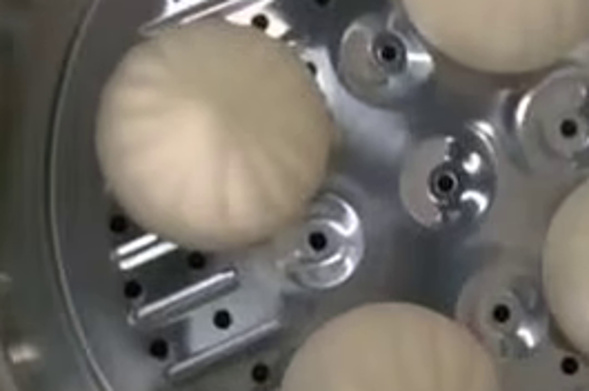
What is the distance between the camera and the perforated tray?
~0.266 m
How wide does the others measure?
~0.073 m
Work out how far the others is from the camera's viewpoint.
~0.218 m
